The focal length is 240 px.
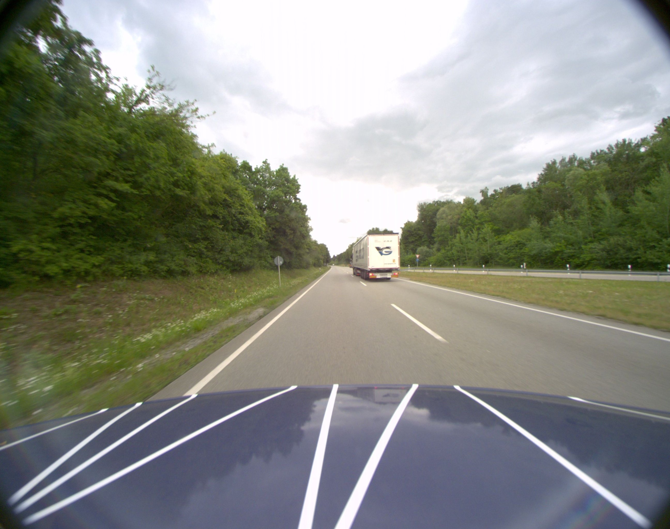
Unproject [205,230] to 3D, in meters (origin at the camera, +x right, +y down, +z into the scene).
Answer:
(-7.80, -2.15, 13.97)

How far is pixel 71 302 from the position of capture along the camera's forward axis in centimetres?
614

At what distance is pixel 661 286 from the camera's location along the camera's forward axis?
15.5m

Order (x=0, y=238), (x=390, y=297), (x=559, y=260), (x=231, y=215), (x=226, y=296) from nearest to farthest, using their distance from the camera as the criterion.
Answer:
(x=0, y=238) < (x=390, y=297) < (x=226, y=296) < (x=231, y=215) < (x=559, y=260)

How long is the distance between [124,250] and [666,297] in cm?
2430

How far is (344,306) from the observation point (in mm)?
9148

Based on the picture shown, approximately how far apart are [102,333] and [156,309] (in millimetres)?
2028

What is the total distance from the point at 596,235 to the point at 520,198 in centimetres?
2312

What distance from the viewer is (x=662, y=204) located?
84.4ft

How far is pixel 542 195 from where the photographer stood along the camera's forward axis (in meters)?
49.8

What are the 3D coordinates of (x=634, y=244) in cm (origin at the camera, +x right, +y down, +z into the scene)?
(3483, -262, 2748)

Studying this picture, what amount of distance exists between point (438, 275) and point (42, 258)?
32.0m

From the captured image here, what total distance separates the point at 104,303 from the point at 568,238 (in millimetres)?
52449

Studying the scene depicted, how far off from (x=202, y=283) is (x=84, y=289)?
16.2 ft

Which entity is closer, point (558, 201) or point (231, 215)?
point (231, 215)

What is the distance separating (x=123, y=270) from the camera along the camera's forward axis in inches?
329

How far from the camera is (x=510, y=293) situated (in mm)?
12949

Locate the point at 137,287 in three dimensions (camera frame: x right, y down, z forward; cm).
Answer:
(-724, 75, 855)

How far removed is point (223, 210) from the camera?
53.2 ft

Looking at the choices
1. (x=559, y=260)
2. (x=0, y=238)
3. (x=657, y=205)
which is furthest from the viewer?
(x=559, y=260)

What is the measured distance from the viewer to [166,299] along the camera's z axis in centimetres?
869

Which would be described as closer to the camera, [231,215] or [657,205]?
[231,215]

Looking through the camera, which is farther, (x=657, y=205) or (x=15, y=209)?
(x=657, y=205)
